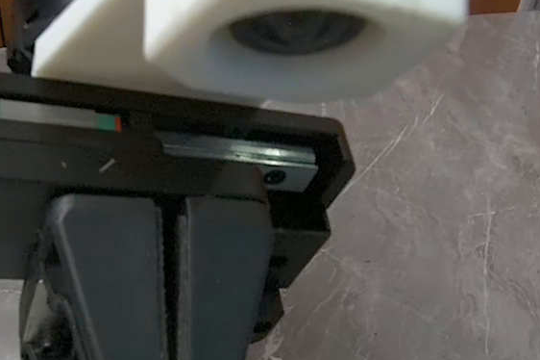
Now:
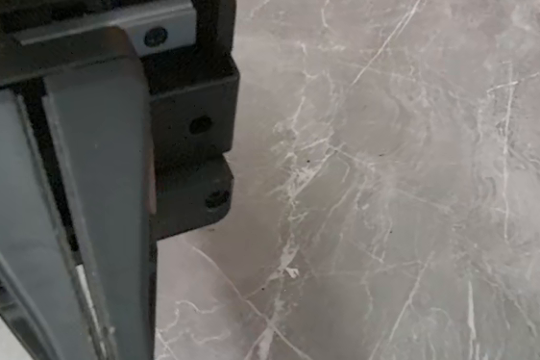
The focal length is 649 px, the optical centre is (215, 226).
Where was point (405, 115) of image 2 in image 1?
[390, 229]
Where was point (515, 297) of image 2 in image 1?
out of view
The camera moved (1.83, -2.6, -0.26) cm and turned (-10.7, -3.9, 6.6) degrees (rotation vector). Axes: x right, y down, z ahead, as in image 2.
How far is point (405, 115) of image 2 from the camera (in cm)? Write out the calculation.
Same point in image 1: (390, 229)
Lens distortion: small, but non-square pixels can throw off triangulation
Depth ≈ 42.0 cm
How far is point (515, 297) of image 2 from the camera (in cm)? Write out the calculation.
Same point in image 1: out of view, so can't triangulate
Depth ≈ 32.8 cm
